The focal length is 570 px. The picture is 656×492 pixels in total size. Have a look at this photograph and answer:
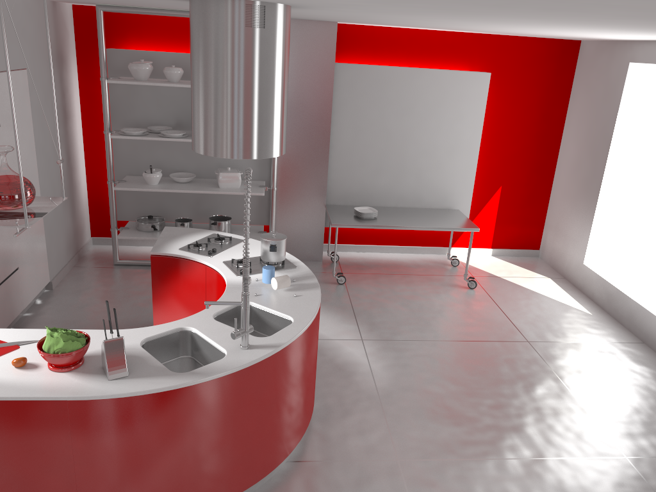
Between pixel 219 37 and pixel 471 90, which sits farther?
pixel 471 90

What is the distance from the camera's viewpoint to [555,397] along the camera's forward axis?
4262mm

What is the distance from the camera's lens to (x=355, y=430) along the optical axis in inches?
147

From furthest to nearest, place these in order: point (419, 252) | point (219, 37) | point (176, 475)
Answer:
point (419, 252) > point (219, 37) > point (176, 475)

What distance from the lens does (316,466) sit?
11.2 ft

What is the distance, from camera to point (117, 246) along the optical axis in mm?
6051

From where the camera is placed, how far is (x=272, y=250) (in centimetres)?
394

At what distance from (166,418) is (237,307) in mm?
942

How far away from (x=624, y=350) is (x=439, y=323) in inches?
63.7

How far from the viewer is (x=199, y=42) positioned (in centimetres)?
350

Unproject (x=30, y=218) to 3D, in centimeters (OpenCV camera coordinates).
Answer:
(-123, -11, 235)

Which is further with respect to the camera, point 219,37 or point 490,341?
point 490,341

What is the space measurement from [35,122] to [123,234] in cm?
137

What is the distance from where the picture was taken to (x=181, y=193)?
20.5 ft

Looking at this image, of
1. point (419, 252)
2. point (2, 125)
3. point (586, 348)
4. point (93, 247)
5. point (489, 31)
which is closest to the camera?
point (2, 125)

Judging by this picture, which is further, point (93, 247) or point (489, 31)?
point (93, 247)

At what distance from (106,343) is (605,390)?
12.2 feet

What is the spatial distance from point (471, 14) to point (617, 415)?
9.73 feet

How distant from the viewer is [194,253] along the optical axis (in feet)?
13.6

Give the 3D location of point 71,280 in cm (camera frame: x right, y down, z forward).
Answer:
(-257, 34, 568)

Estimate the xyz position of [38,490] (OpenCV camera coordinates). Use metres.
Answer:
(-1.33, 1.12, 2.61)

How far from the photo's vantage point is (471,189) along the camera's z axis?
21.5ft

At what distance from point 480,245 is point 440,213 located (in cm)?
108
